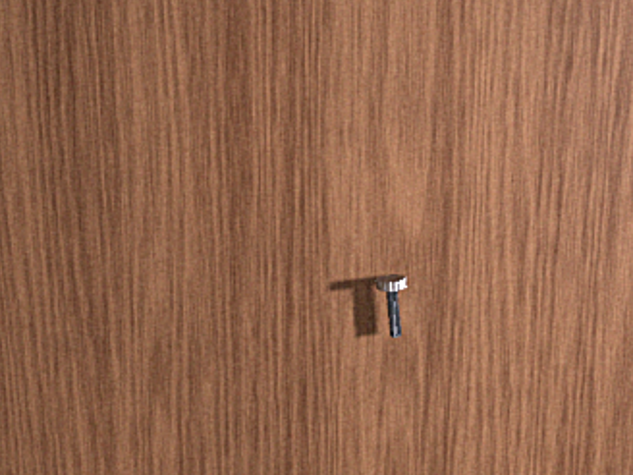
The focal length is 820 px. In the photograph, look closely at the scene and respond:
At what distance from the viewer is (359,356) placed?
0.272 m

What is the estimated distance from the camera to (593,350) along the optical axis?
26.7 cm

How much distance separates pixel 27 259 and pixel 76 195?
0.091 ft

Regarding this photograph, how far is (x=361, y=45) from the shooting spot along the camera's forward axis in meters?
0.248

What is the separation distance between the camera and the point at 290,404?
0.908 feet

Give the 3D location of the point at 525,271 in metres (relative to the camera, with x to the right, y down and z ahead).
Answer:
(0.067, 0.011, 0.262)

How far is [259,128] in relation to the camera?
25.6 centimetres

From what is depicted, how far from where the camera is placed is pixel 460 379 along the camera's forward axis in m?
0.272

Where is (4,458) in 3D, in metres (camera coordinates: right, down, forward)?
(-0.109, 0.077, 0.287)

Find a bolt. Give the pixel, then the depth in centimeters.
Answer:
[392, 300], 26.0 centimeters

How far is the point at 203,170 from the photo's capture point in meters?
0.260

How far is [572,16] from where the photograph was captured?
0.799ft
